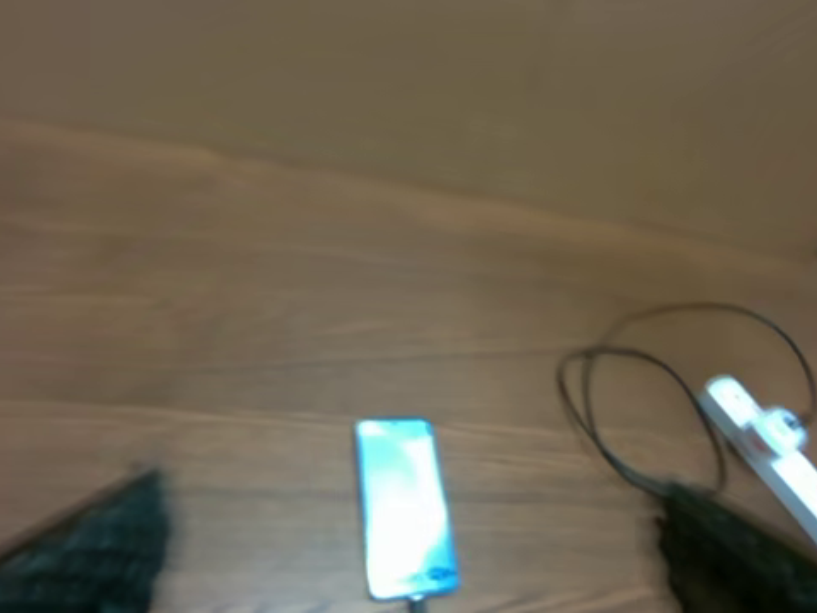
- how far ahead of the gripper tips is the phone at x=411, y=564 along its axis
- 0.251 m
- how far should the hand go to the side and up or down to be in front of the phone
- left 0.006 m, down 0.326 m
